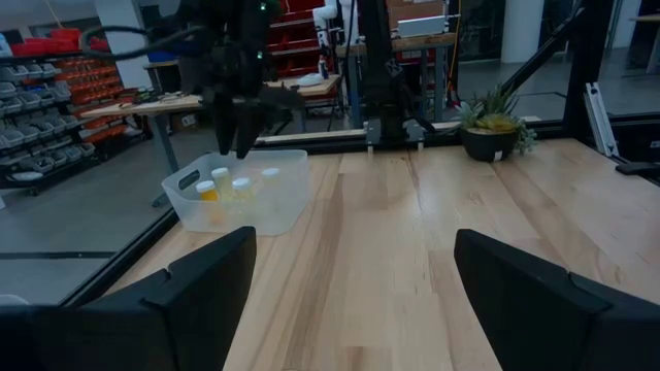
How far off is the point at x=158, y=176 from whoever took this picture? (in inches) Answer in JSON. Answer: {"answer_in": 131.3}
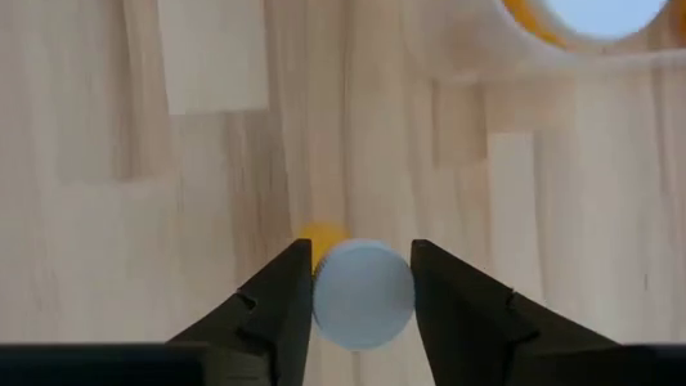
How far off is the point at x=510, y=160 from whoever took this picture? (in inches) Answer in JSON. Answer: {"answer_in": 7.8}
